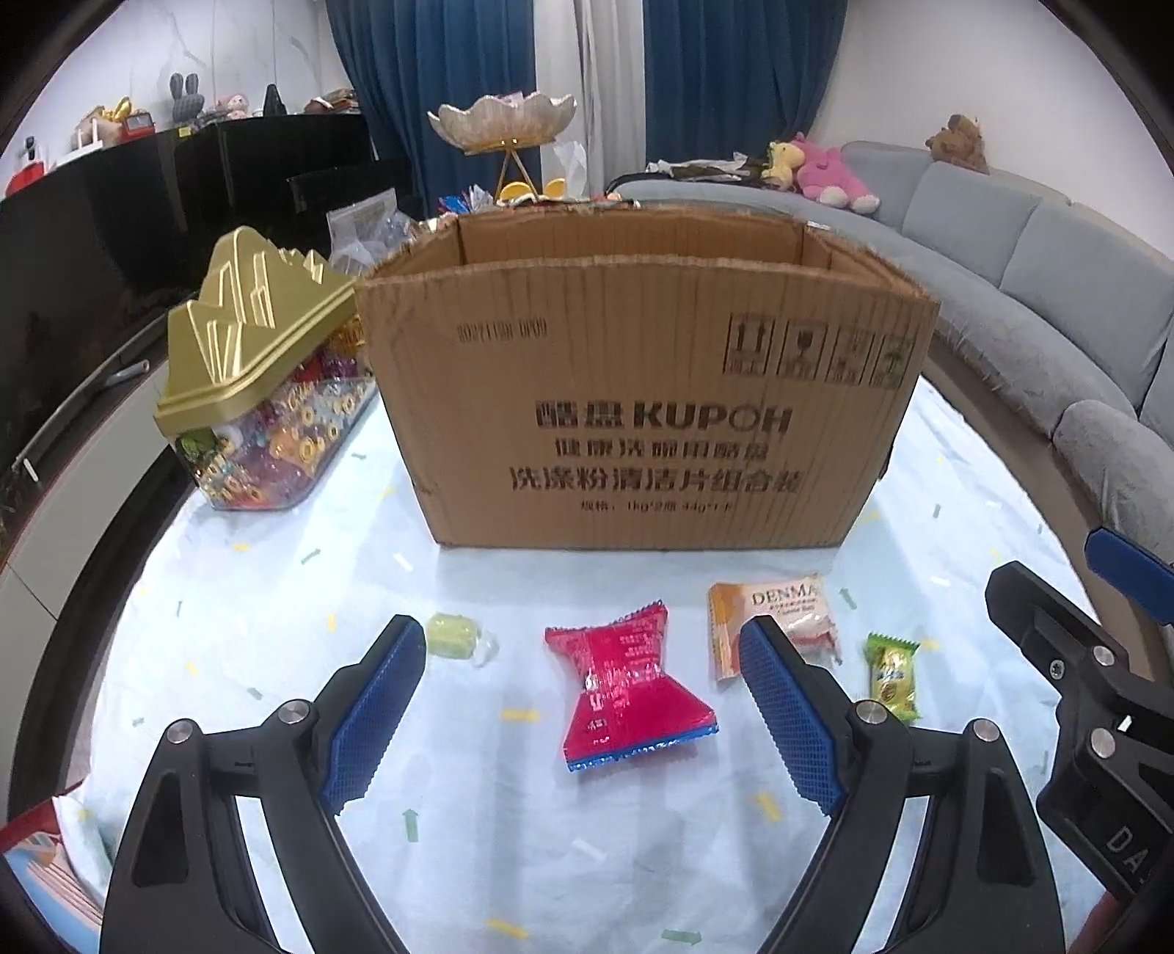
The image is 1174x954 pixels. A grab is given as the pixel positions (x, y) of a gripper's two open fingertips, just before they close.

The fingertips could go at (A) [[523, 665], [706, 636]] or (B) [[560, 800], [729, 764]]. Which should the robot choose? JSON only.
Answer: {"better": "A", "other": "slips"}

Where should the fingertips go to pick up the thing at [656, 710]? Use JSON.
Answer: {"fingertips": [[552, 697], [692, 663]]}

